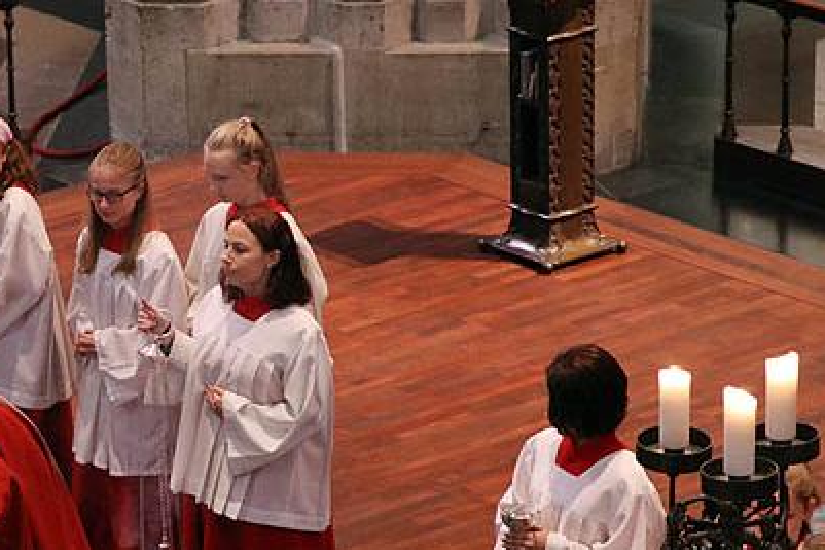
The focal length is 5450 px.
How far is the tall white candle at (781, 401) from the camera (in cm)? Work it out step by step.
Edge pixels: (782, 354), (781, 441)
Real span ≈ 17.9 cm
Span in the image = √((782 − 781)² + (441 − 354)²) = 87 px
Distance from the camera = focal length × real span / span in the image = 5450 × 17.9 / 87 = 1121.3 cm
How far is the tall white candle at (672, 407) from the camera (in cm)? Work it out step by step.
Edge pixels: (675, 365), (675, 450)
Real span ≈ 18.0 cm
Span in the image = 450 − 365 = 85 px
Distance from the camera = focal length × real span / span in the image = 5450 × 18.0 / 85 = 1154.1 cm
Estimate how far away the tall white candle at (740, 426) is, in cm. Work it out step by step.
Edge pixels: (740, 387), (740, 477)
Real span ≈ 18.1 cm
Span in the image = 477 − 387 = 90 px
Distance from the camera = focal length × real span / span in the image = 5450 × 18.1 / 90 = 1096.1 cm
